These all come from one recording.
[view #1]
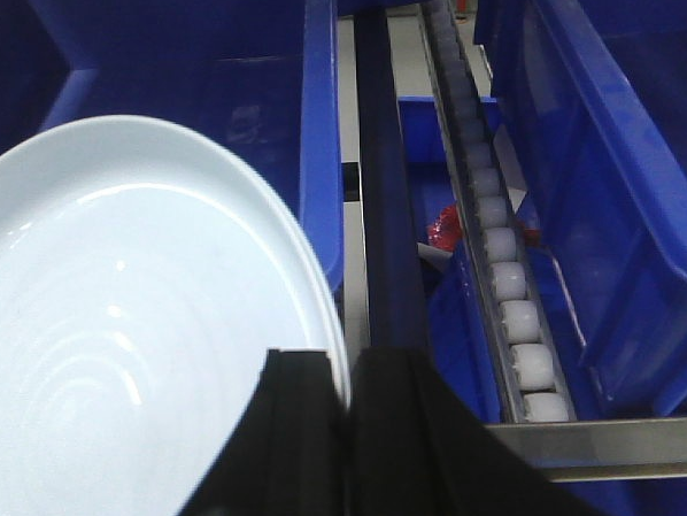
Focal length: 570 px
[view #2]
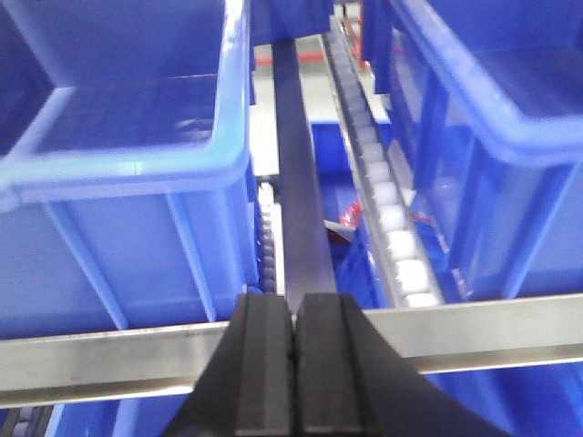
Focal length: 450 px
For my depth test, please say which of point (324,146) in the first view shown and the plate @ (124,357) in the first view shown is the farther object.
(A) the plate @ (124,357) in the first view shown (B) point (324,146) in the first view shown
(B)
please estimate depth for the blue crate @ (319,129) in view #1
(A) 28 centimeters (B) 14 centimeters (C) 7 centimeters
(A)
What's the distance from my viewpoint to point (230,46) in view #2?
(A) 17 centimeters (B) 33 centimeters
(B)
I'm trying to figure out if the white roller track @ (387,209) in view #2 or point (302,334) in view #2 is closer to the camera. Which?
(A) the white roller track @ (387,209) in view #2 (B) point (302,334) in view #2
(B)
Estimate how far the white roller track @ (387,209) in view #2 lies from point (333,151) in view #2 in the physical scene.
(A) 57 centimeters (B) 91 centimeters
(B)
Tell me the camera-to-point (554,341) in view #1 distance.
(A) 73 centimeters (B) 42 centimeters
(B)
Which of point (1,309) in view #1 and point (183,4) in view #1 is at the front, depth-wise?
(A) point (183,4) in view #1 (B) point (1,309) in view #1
(B)
